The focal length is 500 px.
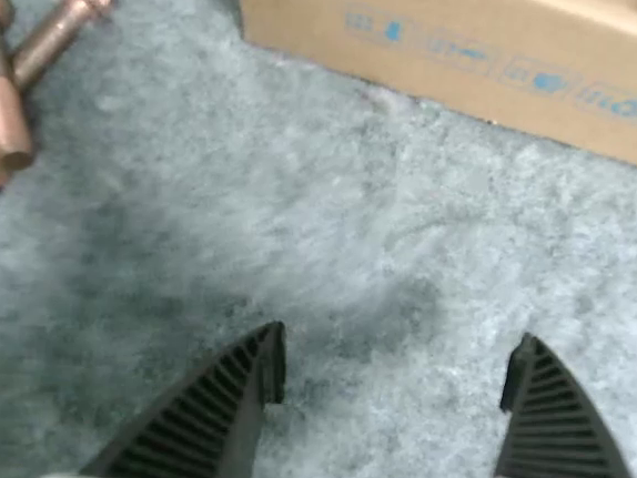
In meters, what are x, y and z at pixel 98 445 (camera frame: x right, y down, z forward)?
(-0.058, 0.055, 0.132)

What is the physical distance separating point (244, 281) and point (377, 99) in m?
0.073

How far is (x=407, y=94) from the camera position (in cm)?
16.3

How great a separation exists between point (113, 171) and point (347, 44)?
80mm

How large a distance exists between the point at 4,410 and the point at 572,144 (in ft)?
0.601

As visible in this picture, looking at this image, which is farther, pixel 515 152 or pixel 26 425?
pixel 515 152

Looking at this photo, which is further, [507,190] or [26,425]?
[507,190]

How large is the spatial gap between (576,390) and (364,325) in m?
0.060

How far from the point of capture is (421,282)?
148 mm

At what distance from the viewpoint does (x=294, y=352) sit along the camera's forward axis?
0.463ft

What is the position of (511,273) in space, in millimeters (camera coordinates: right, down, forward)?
(58, 10, 150)

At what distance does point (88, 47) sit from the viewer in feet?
0.534

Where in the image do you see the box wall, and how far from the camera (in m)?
[454, 44], 0.136 m

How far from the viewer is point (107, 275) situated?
5.67 inches

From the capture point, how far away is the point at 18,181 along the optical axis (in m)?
0.150

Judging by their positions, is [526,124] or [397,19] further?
[526,124]

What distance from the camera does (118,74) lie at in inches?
6.32

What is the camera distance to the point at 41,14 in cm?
16.5
